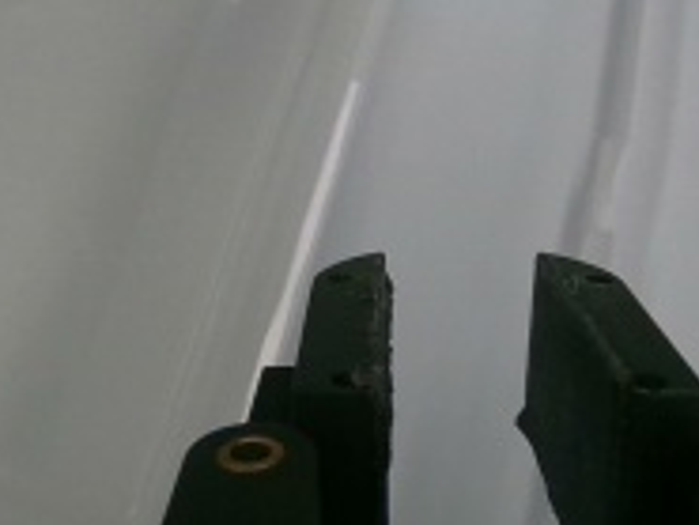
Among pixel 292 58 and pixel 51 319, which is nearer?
pixel 51 319

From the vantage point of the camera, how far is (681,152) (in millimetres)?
185

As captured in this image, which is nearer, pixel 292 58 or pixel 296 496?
pixel 296 496

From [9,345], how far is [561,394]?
144 millimetres

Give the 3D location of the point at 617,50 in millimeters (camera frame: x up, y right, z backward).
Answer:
(52, 67, -199)

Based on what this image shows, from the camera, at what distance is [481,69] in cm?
20.4

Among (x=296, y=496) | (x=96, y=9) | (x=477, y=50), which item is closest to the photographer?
(x=296, y=496)

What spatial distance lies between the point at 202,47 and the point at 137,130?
3.0 cm

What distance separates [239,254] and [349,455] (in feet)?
0.393

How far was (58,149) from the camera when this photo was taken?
216 mm

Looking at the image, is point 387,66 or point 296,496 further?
point 387,66

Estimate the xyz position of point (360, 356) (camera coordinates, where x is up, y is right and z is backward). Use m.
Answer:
(-0.010, 0.001, -0.083)

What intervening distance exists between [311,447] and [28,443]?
12.9 centimetres

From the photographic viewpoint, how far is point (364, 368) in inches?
3.19

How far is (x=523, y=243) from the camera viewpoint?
0.182m

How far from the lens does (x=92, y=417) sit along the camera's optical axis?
182 mm

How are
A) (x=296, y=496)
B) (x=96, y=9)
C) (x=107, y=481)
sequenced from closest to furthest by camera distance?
(x=296, y=496) → (x=107, y=481) → (x=96, y=9)

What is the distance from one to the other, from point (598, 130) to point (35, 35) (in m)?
0.158

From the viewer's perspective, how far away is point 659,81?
0.194 meters

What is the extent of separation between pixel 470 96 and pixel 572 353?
0.123 meters

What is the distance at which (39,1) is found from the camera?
242mm

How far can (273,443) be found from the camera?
7.4cm

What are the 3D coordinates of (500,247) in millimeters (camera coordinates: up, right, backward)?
(3, 34, -182)
